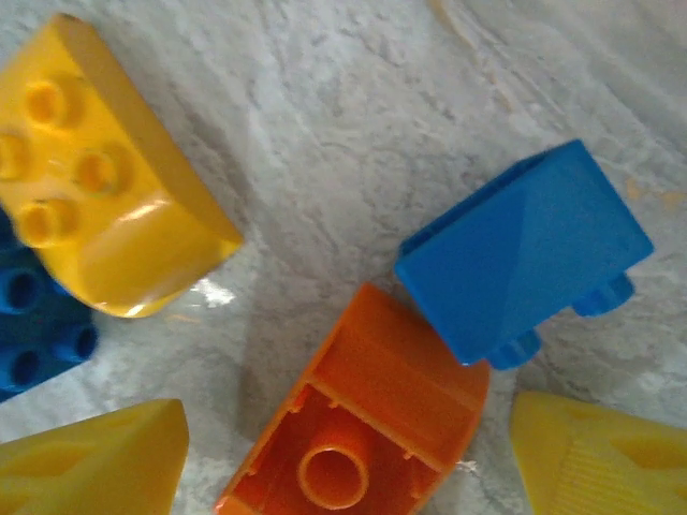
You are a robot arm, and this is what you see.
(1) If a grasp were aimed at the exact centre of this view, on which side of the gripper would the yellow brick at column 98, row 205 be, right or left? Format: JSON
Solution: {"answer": "left"}
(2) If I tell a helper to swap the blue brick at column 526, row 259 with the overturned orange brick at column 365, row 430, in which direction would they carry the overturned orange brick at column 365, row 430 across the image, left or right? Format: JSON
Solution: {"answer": "right"}
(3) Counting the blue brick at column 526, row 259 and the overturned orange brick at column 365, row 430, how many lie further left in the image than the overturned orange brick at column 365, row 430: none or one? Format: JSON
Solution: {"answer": "none"}
